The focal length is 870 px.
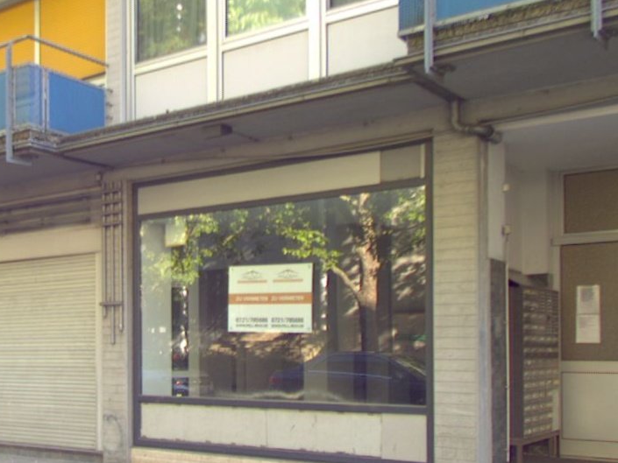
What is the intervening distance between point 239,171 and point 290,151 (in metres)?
0.67

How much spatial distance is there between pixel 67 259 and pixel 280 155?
10.5ft

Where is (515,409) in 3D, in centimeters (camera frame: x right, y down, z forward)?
(187, 164, 879)

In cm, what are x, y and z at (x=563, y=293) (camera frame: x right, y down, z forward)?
(265, 69, 1043)

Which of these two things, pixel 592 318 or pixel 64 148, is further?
pixel 592 318

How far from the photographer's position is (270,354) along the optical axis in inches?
811

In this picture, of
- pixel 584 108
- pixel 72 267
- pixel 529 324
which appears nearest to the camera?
pixel 584 108

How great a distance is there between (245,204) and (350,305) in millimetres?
6166

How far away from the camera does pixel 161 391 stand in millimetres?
10515

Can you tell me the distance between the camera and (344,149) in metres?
9.04

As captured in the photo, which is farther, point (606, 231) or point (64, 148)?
point (606, 231)

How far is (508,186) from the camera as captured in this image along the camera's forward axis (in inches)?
357

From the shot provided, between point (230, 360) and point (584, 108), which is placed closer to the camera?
point (584, 108)

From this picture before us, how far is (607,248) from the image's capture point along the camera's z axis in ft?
34.2

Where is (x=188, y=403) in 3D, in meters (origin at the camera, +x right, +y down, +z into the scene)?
(-1.33, 1.86, 9.73)

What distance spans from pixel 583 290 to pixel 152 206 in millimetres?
4748

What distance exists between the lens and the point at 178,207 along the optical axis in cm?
1005

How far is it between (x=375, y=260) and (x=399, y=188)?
7.24 m

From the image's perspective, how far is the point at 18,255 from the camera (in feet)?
36.7

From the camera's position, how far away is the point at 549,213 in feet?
34.5

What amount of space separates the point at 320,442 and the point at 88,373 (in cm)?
322

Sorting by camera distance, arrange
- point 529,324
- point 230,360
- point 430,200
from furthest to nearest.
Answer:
point 230,360 → point 430,200 → point 529,324

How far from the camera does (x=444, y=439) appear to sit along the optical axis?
8.31m
